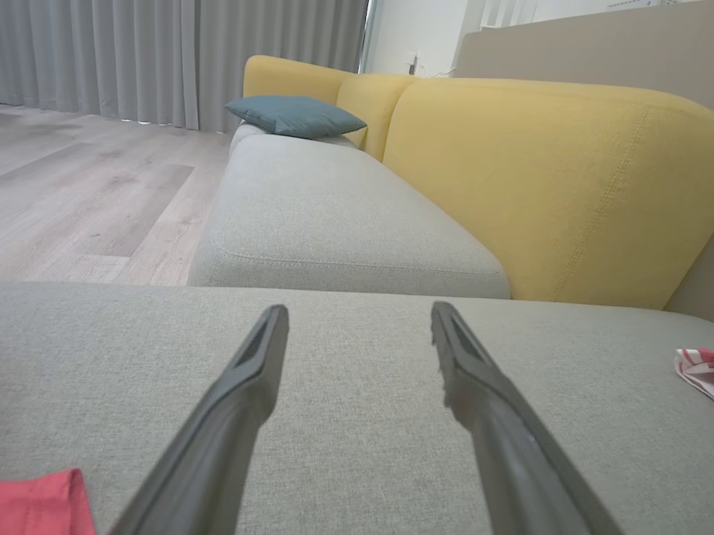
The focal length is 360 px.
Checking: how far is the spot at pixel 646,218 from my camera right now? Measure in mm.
Estimated at 582mm.
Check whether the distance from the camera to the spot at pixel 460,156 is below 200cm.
yes
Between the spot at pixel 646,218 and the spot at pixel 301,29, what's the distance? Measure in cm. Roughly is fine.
Looks like 338cm.
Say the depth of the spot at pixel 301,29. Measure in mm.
About 3162mm.
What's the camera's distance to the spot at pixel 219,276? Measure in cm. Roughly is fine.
53cm.
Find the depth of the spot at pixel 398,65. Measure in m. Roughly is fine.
Depth: 2.40m.
